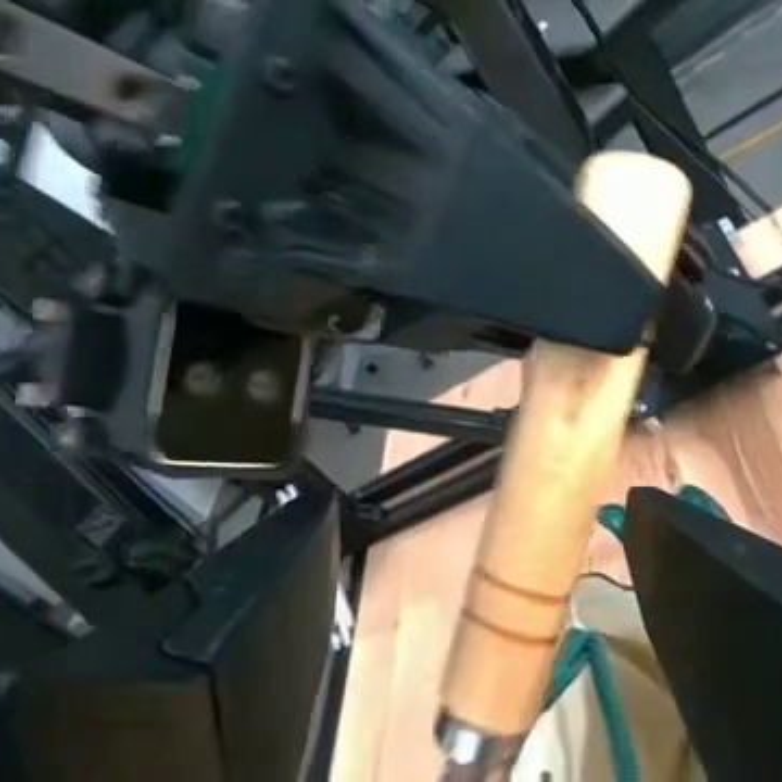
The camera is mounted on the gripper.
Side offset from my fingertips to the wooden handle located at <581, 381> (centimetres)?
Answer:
1.3 cm to the right
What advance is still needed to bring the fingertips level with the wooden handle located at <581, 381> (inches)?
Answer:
0.4 in
